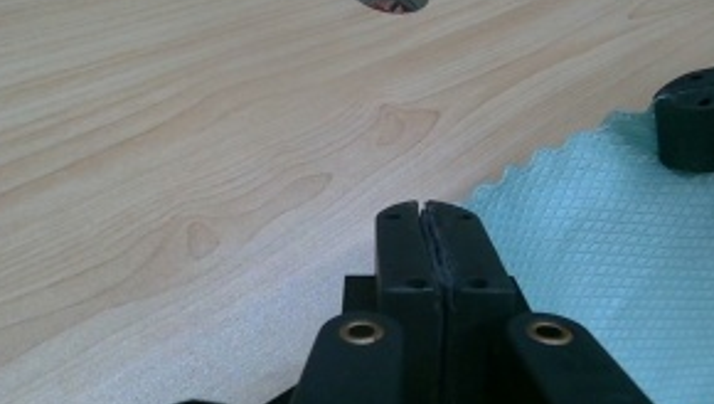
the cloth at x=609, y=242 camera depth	15.2 cm
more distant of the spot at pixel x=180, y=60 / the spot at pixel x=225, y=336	the spot at pixel x=180, y=60
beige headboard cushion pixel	not in frame
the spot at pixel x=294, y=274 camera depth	19.3 cm
